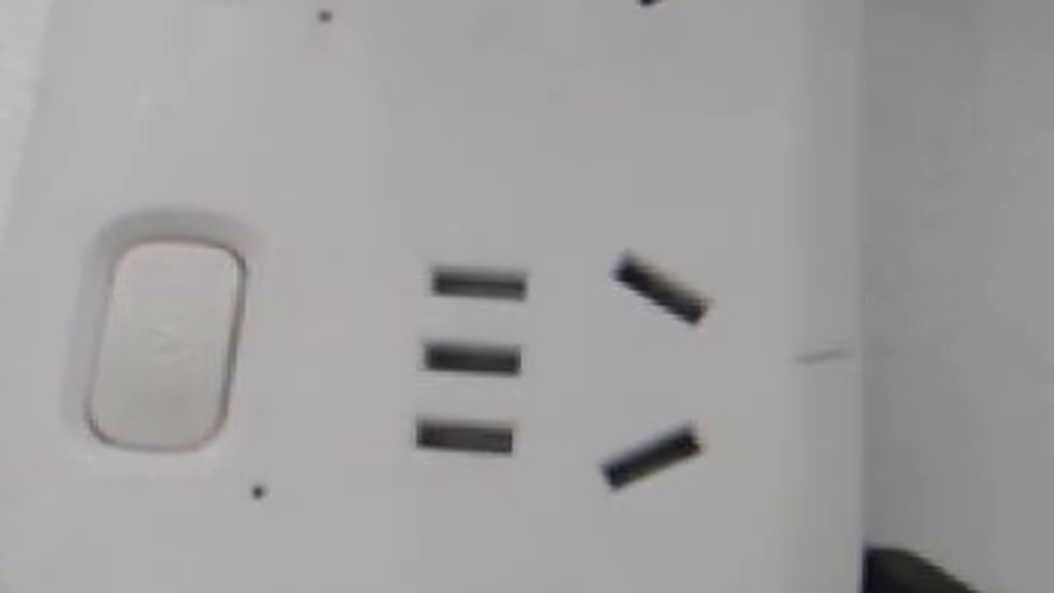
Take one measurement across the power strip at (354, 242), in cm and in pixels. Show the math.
Real size ≈ 6.9 cm
Endpoints: (10, 239), (855, 248)
Apparent size = √((855 − 10)² + (248 − 239)²) = 845 px
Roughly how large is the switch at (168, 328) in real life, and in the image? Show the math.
Real size ≈ 1.7 cm
Endpoints: (148, 451), (183, 244)
Apparent size = √((183 − 148)² + (451 − 244)²) = 210 px
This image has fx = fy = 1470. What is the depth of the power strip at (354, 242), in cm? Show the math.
Depth = focal length × real size / apparent size = 1470 × 6.9 / 845 = 12.0 cm
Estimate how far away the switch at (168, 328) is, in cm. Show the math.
Depth = focal length × real size / apparent size = 1470 × 1.7 / 210 = 11.9 cm
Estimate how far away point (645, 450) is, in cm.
11.1
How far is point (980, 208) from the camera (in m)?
0.148
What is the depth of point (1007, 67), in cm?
15.3
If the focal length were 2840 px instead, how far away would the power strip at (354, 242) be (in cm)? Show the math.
Depth = focal length × real size / apparent size = 2840 × 6.9 / 845 = 23.2 cm
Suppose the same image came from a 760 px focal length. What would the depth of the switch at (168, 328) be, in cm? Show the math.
Depth = focal length × real size / apparent size = 760 × 1.7 / 210 = 6.2 cm
